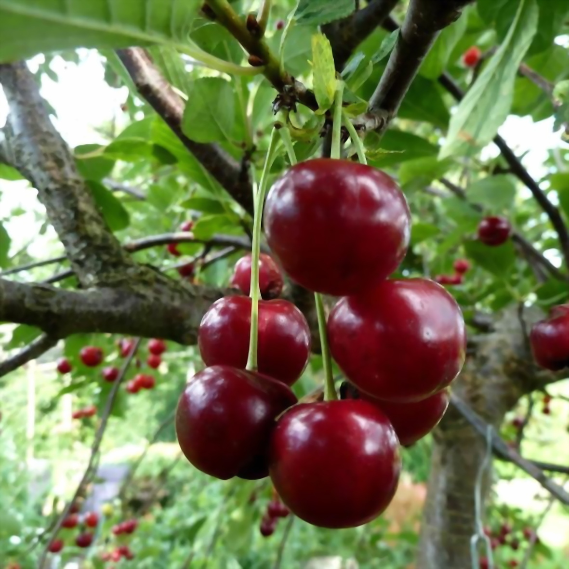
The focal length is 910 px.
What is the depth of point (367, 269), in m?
0.135
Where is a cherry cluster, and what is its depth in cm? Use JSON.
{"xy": [363, 343], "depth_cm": 14.1}
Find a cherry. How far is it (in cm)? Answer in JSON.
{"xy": [336, 225], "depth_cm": 13.2}
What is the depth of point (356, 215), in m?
0.132
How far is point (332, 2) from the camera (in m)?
0.151
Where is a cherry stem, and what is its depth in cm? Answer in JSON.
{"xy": [257, 248], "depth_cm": 15.5}
